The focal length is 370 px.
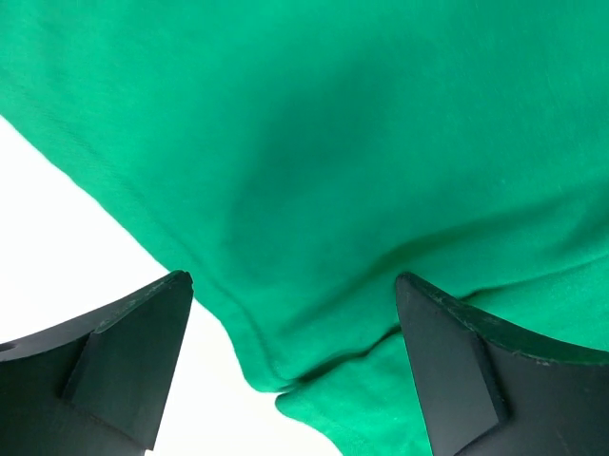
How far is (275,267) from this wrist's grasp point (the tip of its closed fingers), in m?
0.035

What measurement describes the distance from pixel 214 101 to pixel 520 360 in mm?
136

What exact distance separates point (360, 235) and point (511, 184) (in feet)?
0.203

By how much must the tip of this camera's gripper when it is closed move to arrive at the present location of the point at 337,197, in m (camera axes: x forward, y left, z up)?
(0.008, -0.019, 0.032)

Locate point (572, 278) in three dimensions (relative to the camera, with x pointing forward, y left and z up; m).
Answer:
(0.149, -0.107, -0.018)

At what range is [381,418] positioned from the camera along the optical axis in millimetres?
201

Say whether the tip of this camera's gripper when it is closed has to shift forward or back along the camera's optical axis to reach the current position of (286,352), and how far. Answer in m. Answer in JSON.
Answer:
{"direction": "forward", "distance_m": 0.050}

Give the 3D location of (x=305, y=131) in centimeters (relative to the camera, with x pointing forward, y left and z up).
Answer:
(14.7, 0.1, 4.0)

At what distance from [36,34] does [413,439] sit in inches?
10.40

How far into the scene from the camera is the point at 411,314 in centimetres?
12.6

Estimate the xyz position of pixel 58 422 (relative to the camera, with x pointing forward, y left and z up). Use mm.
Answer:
(70, 48, -36)

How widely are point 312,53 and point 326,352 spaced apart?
0.463 feet

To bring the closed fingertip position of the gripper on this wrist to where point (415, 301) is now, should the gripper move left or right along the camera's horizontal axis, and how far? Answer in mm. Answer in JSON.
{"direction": "right", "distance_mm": 41}

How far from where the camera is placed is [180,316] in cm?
13.6

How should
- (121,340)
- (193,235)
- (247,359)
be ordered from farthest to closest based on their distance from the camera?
(247,359) > (193,235) > (121,340)

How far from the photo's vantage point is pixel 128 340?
0.318 feet

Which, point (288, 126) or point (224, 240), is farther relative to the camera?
point (224, 240)

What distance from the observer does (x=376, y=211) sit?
0.157 metres

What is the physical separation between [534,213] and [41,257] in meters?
0.256

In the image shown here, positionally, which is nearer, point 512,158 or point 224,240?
point 512,158

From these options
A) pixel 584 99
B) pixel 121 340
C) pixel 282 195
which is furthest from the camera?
pixel 282 195

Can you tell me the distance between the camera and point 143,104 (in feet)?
0.512

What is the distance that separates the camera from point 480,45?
0.120 meters

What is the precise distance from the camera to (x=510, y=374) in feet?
0.212

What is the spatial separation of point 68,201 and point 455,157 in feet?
0.617

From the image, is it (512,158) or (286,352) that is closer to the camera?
(512,158)

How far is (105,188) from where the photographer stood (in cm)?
18.2
